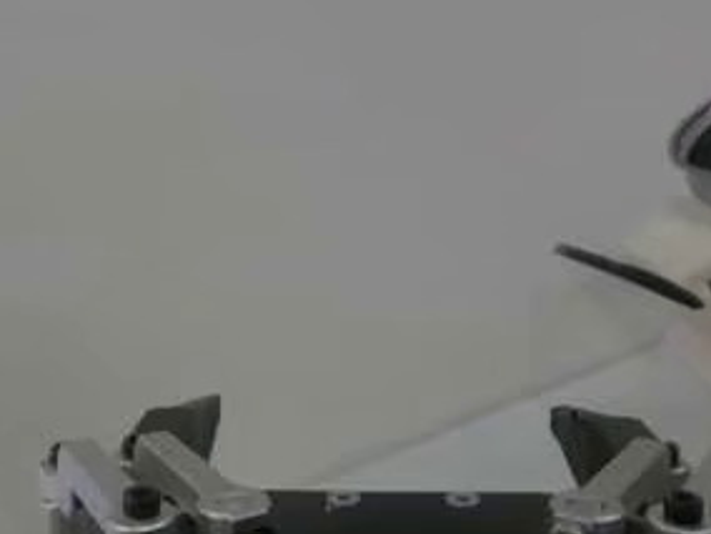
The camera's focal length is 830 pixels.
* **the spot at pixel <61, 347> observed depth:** 70.0 cm
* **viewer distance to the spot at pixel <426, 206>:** 67.6 cm
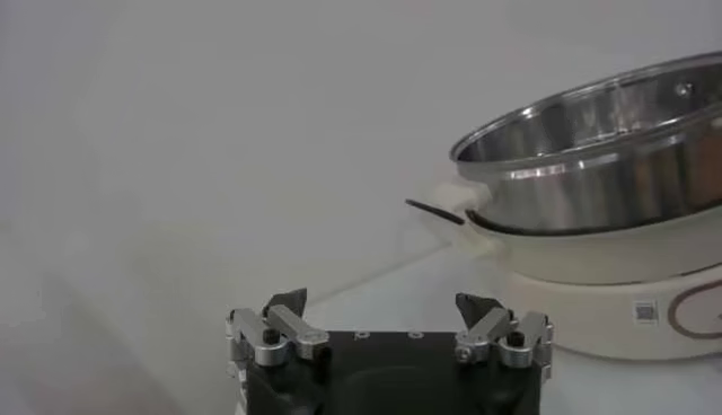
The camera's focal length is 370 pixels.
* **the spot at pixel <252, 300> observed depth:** 70.2 cm
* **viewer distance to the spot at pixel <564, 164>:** 29.7 cm
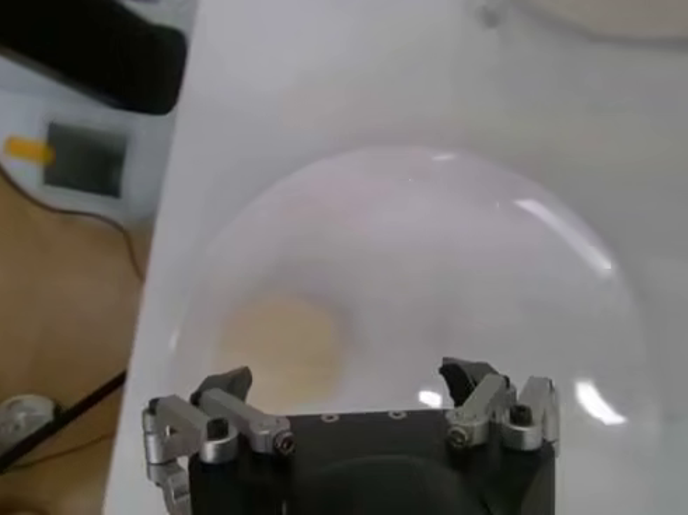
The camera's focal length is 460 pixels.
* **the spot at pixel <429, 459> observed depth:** 13.8 cm
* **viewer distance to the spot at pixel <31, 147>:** 85.1 cm
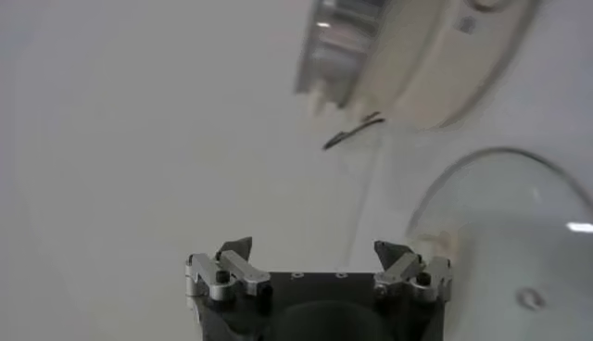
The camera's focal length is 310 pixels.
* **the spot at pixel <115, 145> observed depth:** 67.3 cm
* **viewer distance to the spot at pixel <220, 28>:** 69.4 cm
